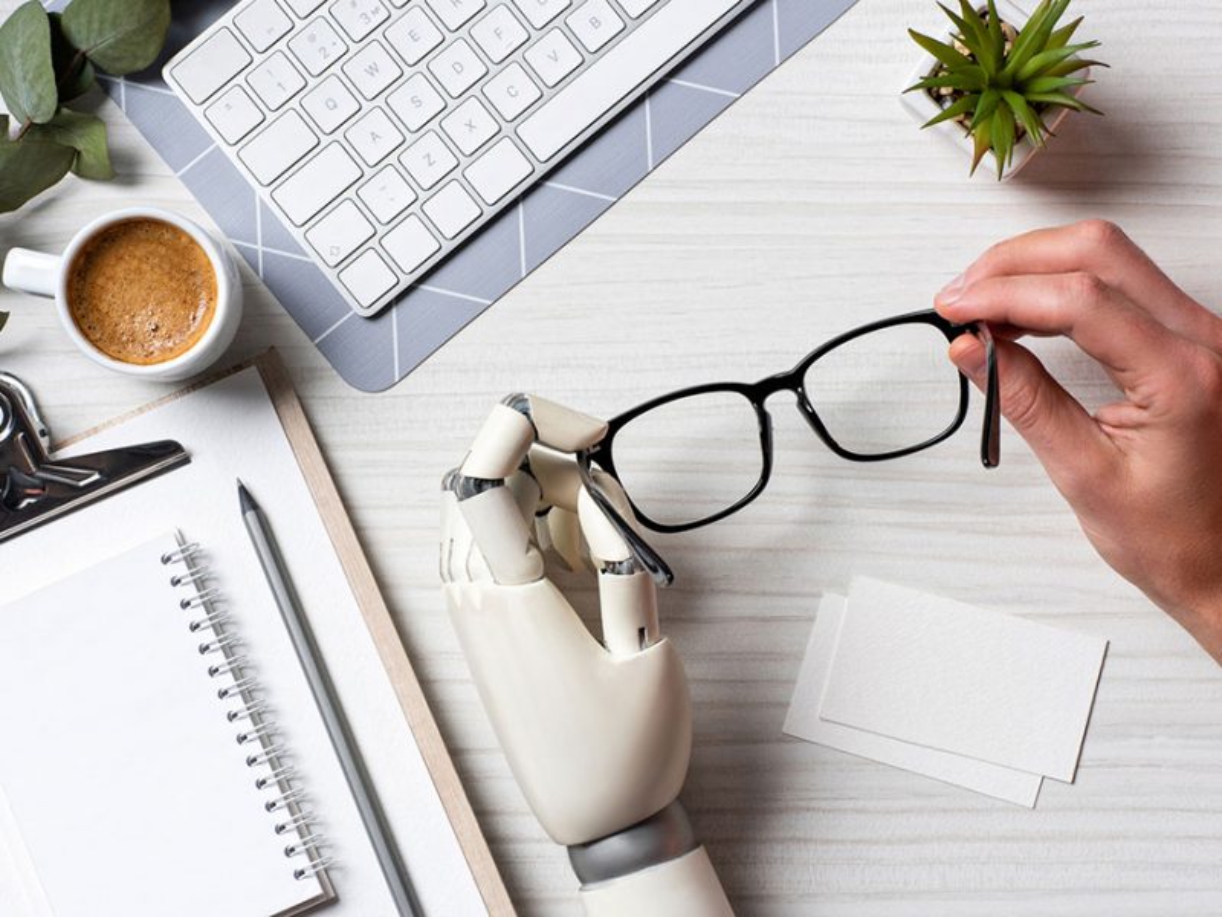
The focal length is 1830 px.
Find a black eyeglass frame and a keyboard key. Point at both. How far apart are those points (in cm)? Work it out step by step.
Black eyeglass frame: pixel (807, 413), depth ≈ 59.9 cm
Keyboard key: pixel (316, 184), depth ≈ 61.1 cm
Difference across the image ≈ 18.0 cm
Depth difference = 61.1 - 59.9 = 1.2 cm
Straight-line distance = sqrt(difference across the image^2 + depth difference^2) = sqrt(18.0^2 + 1.2^2) = 18.0 cm
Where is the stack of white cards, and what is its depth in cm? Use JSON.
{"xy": [946, 691], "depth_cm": 60.6}
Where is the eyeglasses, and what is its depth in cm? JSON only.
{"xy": [834, 402], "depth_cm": 61.8}
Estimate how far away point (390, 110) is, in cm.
61.1
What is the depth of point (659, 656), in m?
0.55
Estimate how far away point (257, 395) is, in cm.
61.3
